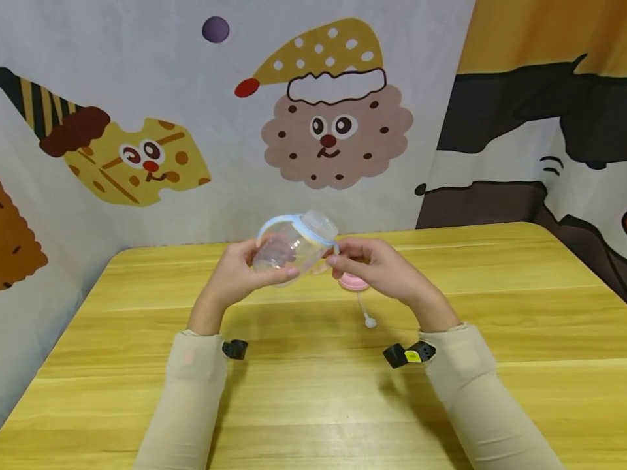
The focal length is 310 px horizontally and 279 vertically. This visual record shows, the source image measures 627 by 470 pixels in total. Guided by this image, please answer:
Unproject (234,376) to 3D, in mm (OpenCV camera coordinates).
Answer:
(-124, 246, 472)

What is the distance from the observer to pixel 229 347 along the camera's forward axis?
0.40m

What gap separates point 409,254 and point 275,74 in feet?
1.53

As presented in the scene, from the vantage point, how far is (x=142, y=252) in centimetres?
71.4

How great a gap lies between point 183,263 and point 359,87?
53.6 centimetres

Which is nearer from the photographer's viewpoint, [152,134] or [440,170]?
[152,134]

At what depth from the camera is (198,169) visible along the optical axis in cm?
56.6

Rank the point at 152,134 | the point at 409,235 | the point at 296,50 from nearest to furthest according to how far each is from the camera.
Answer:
the point at 296,50
the point at 152,134
the point at 409,235

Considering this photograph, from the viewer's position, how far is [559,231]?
71.5cm

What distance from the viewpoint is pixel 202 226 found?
687mm

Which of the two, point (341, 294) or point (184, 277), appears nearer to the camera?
point (341, 294)

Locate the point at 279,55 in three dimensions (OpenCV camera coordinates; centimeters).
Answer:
(-5.1, -29.6, 45.3)

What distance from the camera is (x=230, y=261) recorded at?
1.322 ft

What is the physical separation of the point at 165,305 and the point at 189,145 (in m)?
0.34

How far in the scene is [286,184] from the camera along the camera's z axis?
0.63 m

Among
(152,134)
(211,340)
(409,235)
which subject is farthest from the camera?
(409,235)

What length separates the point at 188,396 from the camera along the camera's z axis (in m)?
0.35

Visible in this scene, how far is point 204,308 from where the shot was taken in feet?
1.27

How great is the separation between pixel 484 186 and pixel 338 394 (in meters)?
0.54

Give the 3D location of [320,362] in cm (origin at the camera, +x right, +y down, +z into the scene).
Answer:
(1.2, 22.6, 49.3)

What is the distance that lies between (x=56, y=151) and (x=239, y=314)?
0.47 m

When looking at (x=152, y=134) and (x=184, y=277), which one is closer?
(x=152, y=134)

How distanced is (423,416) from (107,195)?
708 mm
